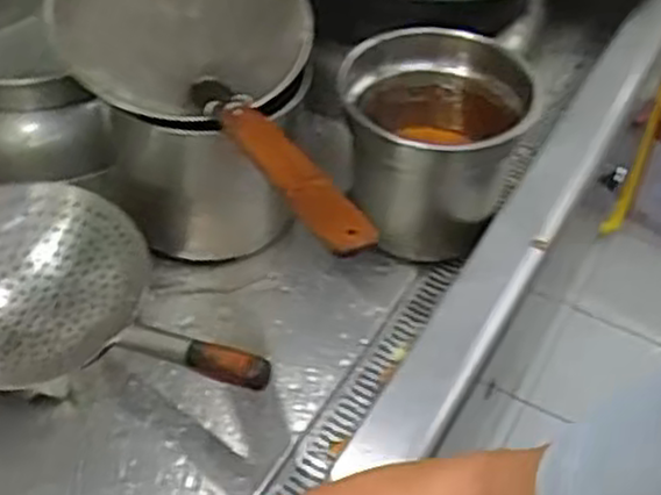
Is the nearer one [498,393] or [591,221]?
[498,393]

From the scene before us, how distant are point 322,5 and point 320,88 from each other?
126 millimetres

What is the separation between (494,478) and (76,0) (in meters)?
0.72

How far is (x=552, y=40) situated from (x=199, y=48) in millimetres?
573

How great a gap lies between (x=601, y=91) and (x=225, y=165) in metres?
0.58

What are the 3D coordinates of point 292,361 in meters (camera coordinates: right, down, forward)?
(-0.042, 0.126, 0.984)

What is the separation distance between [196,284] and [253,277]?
0.218 ft

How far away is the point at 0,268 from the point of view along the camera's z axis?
100.1 cm

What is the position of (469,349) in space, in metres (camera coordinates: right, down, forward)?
(0.153, 0.112, 0.976)

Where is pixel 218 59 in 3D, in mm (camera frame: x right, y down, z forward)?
(-133, -224, 1066)

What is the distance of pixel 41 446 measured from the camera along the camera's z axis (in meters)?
0.94

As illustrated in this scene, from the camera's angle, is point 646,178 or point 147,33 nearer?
point 147,33

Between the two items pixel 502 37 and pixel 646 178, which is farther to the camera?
pixel 646 178

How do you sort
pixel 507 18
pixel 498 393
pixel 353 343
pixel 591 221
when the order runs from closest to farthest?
1. pixel 353 343
2. pixel 507 18
3. pixel 498 393
4. pixel 591 221

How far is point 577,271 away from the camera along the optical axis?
183.6 cm

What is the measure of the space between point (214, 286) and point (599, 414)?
107.8cm

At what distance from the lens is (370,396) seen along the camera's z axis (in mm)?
971

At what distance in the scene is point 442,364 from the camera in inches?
37.66

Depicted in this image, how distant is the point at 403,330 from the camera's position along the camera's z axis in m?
1.02

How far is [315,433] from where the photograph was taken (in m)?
0.93

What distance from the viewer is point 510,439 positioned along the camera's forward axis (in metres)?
1.73

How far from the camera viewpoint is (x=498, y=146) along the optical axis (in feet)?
3.10

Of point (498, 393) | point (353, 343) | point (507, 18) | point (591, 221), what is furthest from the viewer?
point (591, 221)
